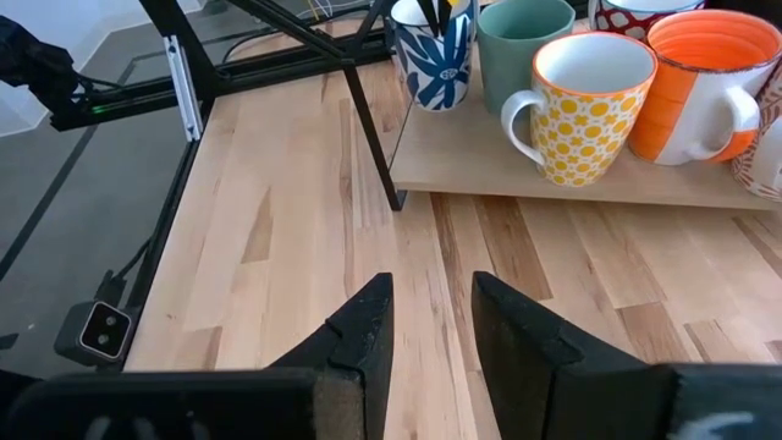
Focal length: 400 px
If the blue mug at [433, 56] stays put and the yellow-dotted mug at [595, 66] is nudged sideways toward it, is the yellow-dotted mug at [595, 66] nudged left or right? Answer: left
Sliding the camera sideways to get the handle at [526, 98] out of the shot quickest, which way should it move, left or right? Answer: left
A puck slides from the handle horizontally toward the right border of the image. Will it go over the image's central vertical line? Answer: no
